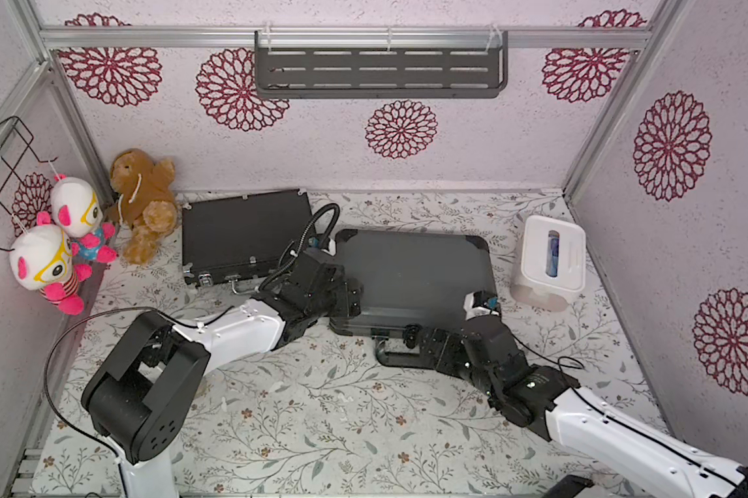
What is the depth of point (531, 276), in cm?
97.7
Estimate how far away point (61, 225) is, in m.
0.929
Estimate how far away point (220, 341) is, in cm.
55.3
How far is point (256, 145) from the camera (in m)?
1.174
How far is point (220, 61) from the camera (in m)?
1.005
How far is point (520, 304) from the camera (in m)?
1.029
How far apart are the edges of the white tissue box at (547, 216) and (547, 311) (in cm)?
21.2
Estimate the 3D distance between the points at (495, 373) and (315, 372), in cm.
38.3
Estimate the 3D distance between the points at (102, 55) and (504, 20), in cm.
80.4
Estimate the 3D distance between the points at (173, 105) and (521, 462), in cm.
99.1
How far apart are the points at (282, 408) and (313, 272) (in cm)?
31.3
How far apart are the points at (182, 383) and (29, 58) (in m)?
0.808
